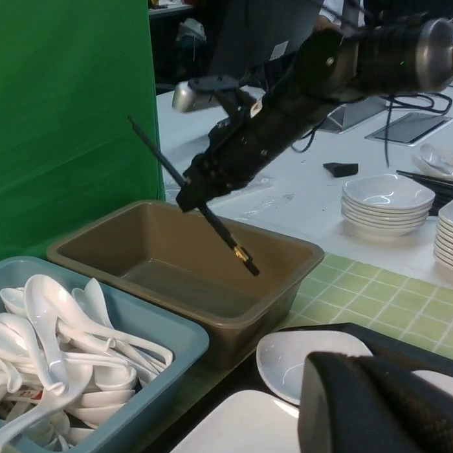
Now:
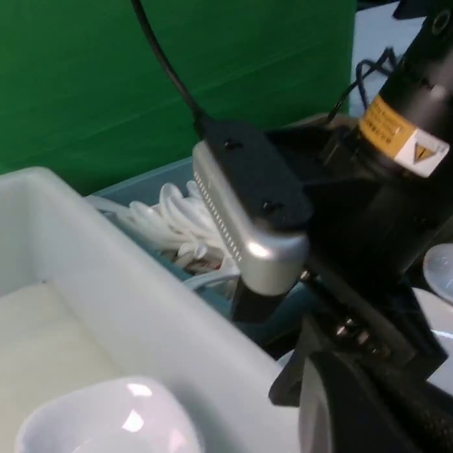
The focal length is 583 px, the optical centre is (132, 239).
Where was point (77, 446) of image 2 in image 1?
out of view
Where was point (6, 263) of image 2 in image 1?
out of view
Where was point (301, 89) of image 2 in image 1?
[115, 178]
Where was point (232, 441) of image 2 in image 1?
out of view
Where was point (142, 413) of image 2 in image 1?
out of view
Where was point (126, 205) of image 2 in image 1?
out of view
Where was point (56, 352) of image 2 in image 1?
out of view
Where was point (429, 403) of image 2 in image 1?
on the gripper
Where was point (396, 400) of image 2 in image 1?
on the gripper
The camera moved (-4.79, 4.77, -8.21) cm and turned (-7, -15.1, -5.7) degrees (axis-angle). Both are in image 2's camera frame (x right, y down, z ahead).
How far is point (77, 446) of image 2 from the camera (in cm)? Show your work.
Match in image 1: out of view, so can't triangulate
Depth by eye ≈ 43.5 cm
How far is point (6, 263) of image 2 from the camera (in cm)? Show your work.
Match in image 1: out of view, so can't triangulate
Depth by eye ≈ 72.7 cm
